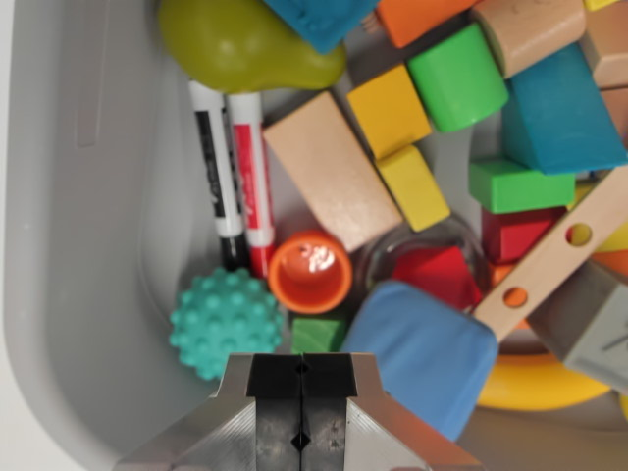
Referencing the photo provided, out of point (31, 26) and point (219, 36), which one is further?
point (219, 36)

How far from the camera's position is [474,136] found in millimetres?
307

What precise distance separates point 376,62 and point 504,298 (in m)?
0.16

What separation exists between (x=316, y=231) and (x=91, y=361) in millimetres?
146

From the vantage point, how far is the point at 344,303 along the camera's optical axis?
0.34 meters

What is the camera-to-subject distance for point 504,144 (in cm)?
30.4

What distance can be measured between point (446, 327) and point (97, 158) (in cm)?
19.5

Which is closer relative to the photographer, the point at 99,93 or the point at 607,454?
the point at 99,93

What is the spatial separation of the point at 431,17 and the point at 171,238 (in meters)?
0.20

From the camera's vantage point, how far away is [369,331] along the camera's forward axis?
27.8cm

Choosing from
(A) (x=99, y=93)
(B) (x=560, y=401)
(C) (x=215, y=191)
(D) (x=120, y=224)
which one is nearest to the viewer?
(A) (x=99, y=93)

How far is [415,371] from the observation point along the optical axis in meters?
0.27

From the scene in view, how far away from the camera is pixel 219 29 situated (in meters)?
0.23

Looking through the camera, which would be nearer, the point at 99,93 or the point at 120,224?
the point at 99,93

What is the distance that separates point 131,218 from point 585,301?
26.0 centimetres

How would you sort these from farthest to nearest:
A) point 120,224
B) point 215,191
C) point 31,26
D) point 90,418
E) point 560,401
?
1. point 560,401
2. point 215,191
3. point 120,224
4. point 90,418
5. point 31,26

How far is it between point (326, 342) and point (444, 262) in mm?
87

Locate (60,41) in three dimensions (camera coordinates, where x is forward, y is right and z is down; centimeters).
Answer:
(18.7, -9.7, -7.3)

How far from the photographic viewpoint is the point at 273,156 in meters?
0.31

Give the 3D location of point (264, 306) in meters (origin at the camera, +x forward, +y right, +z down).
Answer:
(0.292, -0.033, 0.041)

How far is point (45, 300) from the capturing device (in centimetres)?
22.1

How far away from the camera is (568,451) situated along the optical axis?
1.078 feet

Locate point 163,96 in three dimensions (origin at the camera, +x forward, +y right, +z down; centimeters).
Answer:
(29.1, -9.2, -8.2)
